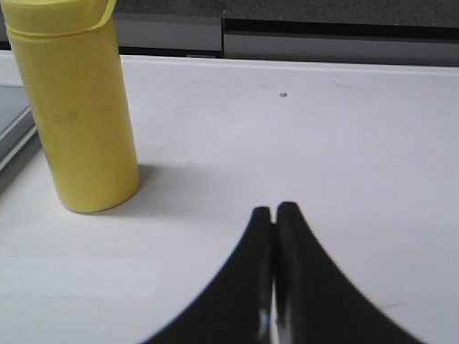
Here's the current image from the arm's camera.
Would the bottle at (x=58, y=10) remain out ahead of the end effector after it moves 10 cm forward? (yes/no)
yes
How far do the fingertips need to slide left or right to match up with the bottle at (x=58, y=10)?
left 5.0 in
